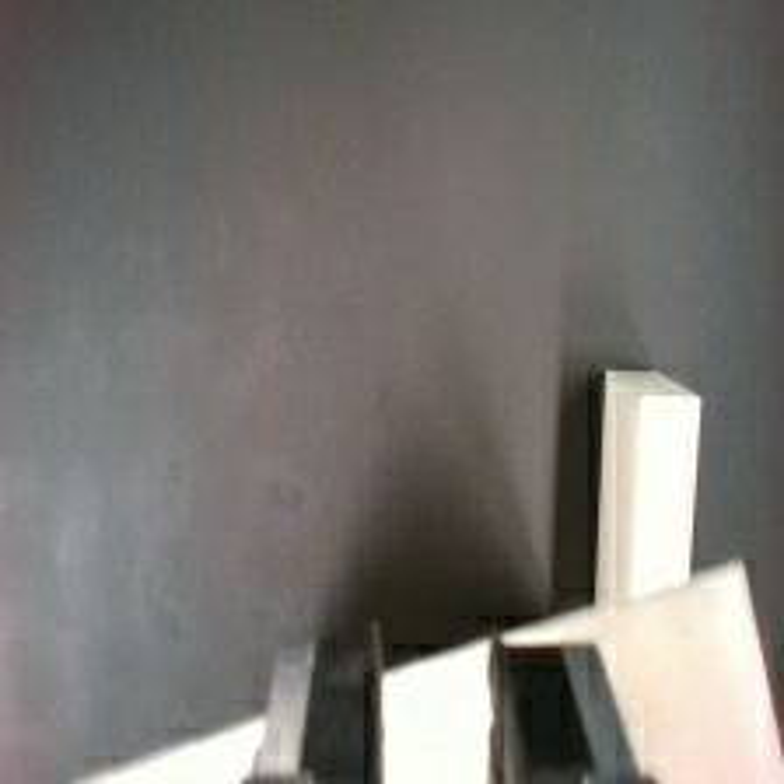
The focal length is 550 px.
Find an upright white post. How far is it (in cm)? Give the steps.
Location: (649, 484)
Edges: (600, 487), (694, 490)
Apparent size = sqrt((694 - 600)**2 + (490 - 487)**2) = 94 px
Real size ~ 3.3 cm
Depth = focal length * real size / apparent size = 550 * 3.3 / 94 = 19.3 cm
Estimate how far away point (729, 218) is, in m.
0.212
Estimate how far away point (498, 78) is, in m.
0.204
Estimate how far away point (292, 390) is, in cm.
21.2
